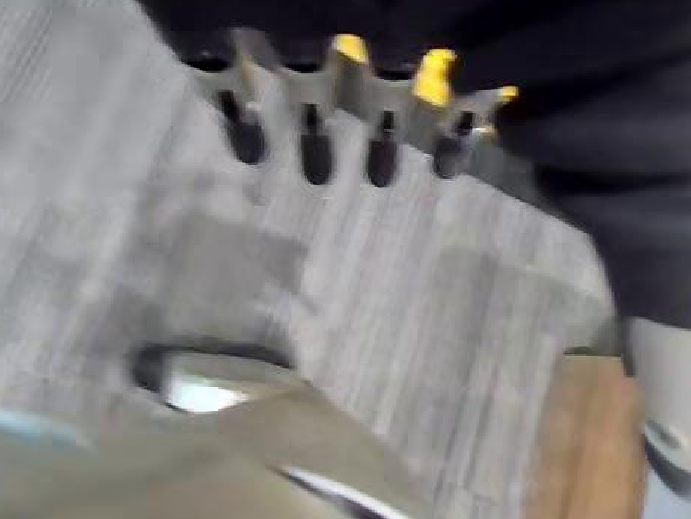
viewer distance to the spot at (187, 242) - 59.4 cm
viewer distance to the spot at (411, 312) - 68.3 cm
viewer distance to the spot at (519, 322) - 73.9 cm
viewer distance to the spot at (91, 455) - 13.9 cm
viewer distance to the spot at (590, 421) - 63.9 cm
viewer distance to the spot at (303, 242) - 64.4 cm
